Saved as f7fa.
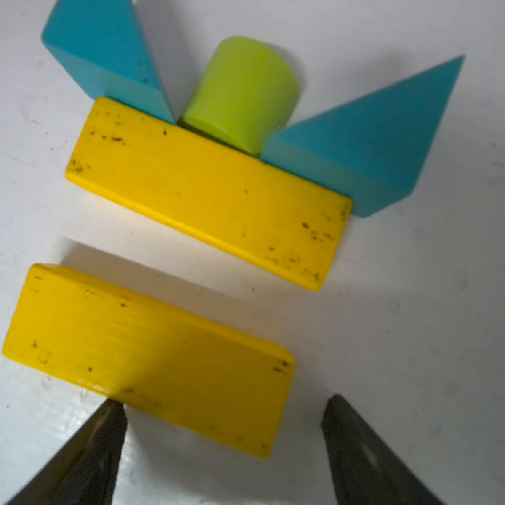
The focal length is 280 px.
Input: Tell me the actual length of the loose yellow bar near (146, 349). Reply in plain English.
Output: Probably 8.9 cm.
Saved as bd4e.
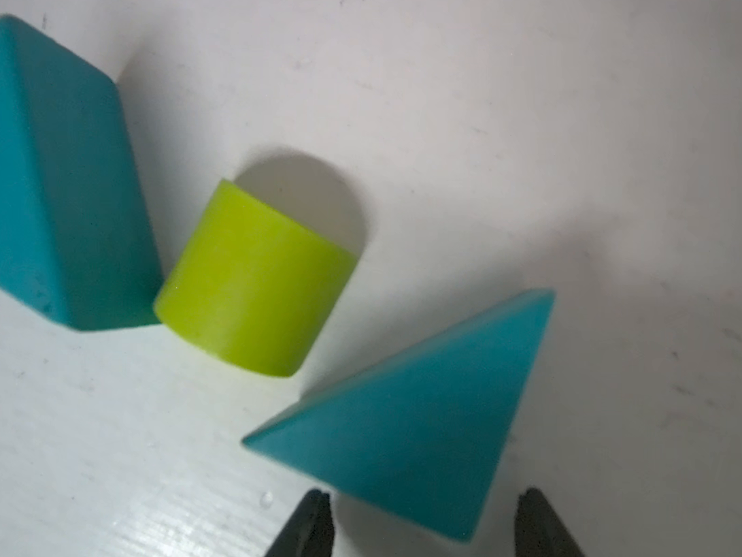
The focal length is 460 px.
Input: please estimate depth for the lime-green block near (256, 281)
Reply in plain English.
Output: I'd estimate 9.1 cm.
